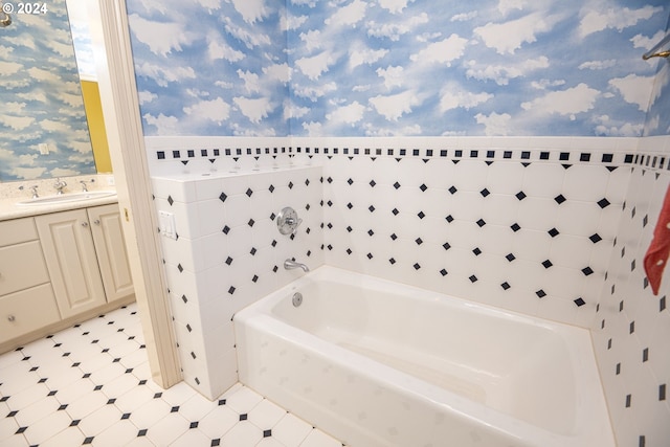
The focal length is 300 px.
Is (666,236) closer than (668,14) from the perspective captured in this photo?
Yes

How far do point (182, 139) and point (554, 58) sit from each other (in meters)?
1.75

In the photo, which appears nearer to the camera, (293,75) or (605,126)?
(605,126)

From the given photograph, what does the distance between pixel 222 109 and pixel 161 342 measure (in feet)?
4.25

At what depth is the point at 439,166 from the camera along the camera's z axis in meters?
1.63

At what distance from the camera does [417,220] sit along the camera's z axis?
5.79 ft

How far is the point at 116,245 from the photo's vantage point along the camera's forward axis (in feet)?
7.36

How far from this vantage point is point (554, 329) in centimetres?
144

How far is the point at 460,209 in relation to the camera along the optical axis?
162 centimetres

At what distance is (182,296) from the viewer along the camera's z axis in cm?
145

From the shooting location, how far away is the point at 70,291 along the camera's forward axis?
2061mm

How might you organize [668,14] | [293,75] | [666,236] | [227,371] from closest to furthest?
[666,236] < [668,14] < [227,371] < [293,75]

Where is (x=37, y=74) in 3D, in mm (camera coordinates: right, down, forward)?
(-2190, -1093, 2186)

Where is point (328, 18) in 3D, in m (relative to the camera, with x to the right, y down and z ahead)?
(-0.04, -1.22, 1.76)

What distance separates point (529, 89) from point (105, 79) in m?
1.84

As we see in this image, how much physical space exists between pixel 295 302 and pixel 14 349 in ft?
6.17

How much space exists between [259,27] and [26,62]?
5.91 ft

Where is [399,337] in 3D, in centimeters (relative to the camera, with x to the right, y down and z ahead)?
(40, 71, 184)

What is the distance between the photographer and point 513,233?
151 cm

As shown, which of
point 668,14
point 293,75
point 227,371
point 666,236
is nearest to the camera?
point 666,236

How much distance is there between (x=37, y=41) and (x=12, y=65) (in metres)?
0.25

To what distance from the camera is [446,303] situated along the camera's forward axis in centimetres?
171

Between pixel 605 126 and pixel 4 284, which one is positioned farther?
pixel 4 284
